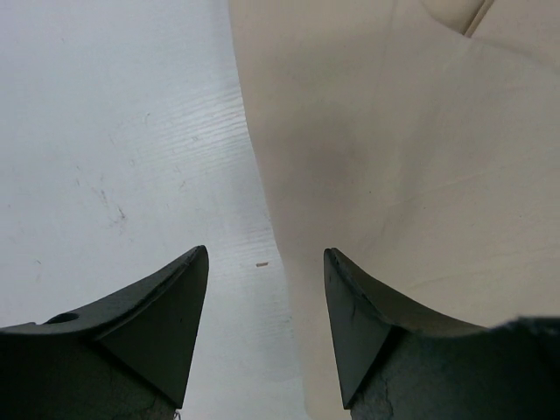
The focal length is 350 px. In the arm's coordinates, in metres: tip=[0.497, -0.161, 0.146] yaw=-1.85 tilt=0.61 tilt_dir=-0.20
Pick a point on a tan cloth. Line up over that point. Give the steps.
Tan cloth: at (405, 135)
Where the gripper would land: (283, 191)
Gap right in the image ≈ 0.087 m
Gap up in the image ≈ 0.045 m
Image right, in the arm's axes = (cos(yaw), sin(yaw)) = (cos(-1.85), sin(-1.85)) = (-0.276, -0.961)
Image up, in the arm's axes = (-sin(yaw), cos(yaw)) = (0.961, -0.276)
Move = gap right * image right + gap up * image up = 0.087 * (-0.276, -0.961) + 0.045 * (0.961, -0.276) = (0.019, -0.096) m
New position = tip + move = (0.497, -0.161) + (0.019, -0.096) = (0.516, -0.257) m
Distance to move = sqrt(0.019^2 + (-0.096)^2) = 0.098 m
Already lined up (within 0.02 m)? 0.098 >= 0.02, so no
